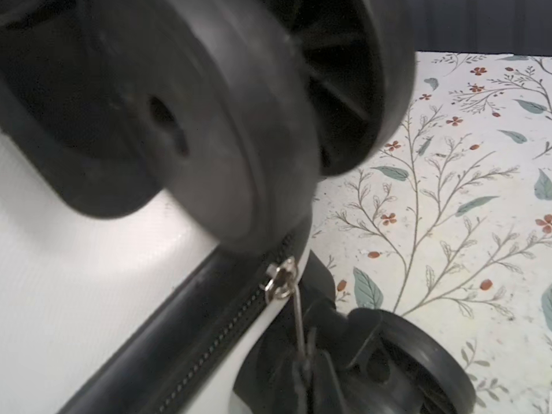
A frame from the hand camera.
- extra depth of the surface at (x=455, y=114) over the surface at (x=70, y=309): 24.1 centimeters.
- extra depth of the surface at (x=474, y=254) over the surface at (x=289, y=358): 15.1 centimeters.
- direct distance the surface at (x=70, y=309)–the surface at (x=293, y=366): 6.3 centimeters.
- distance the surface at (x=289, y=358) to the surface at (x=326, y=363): 0.9 centimeters.
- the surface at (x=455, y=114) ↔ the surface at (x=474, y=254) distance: 15.9 centimeters.
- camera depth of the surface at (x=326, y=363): 9.1 centimeters.
